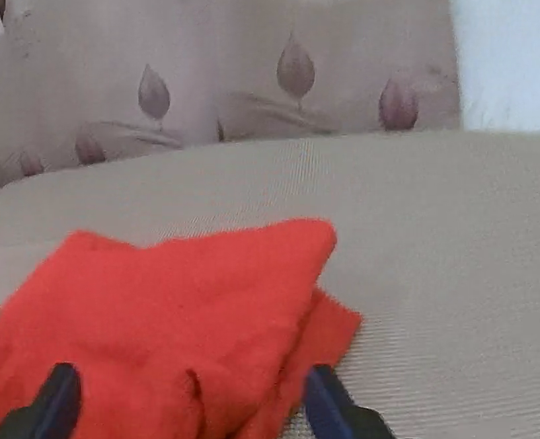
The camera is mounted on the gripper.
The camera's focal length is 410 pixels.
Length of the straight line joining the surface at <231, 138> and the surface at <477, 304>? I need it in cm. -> 44.1
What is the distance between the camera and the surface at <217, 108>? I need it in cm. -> 58.6
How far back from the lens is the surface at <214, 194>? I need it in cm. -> 46.8
